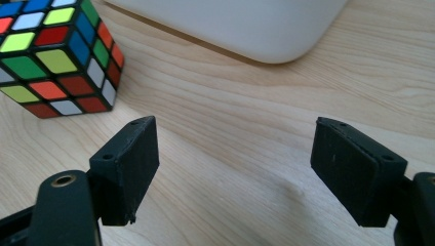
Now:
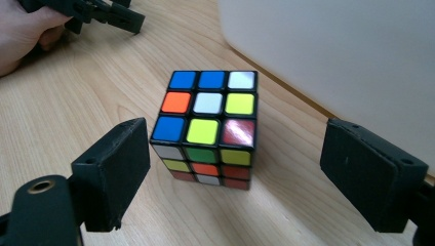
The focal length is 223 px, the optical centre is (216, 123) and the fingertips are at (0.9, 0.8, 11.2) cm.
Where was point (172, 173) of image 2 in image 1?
[30, 110]
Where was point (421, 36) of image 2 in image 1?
out of view
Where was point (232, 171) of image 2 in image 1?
[73, 85]
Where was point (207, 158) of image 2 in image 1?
[34, 70]
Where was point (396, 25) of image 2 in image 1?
out of view
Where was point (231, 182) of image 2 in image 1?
[88, 104]
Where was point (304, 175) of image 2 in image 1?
[162, 88]
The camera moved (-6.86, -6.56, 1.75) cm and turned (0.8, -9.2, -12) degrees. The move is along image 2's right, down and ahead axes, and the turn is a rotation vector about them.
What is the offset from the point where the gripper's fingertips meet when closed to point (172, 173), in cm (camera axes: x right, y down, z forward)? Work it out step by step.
Match in image 1: (30, 110)
Lens distortion: small
Corrected for the turn = (30, 110) rotated by (-0.8, 9.2, 12) degrees = (89, 84)
Parallax in y = 84 - 173 = -89 px
Pixels from centre = 84 - 123 = -39 px
Depth = (focal length × move down - pixels from centre × move ahead) / parallax = (223 × (-6.56) - (-39) × 1.75) / (-89) = (-1462.88 - (-68.25)) / (-89) = -1394.63 / (-89) = 15.7 cm
Right of the camera = (x - centre x) × depth / focal length = (172 - 216) × 15.7 / 223 = -3.1 cm
Down from the camera = (y - centre y) × depth / focal length = (173 - 123) × 15.7 / 223 = 3.5 cm
Offset = (right, down, depth) - fingertips = (-3.1, 3.5, 15.7) - (0.9, 0.8, 11.2) = (-4.0, 2.7, 4.5) cm
Would closing now pinch that exact spot? no
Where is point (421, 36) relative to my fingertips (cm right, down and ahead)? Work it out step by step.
Match in image 1: out of view, so can't triangulate
Estimated depth ≈ 9.3 cm
Right of the camera = (x - centre x) × depth / focal length = (421 - 216) × 9.3 / 223 = 8.5 cm
Down from the camera = (y - centre y) × depth / focal length = (36 - 123) × 9.3 / 223 = -3.6 cm
Offset = (right, down, depth) - fingertips = (8.5, -3.6, 9.3) - (0.9, 0.8, 11.2) = (7.6, -4.4, -1.9) cm
Would closing now pinch that exact spot? no
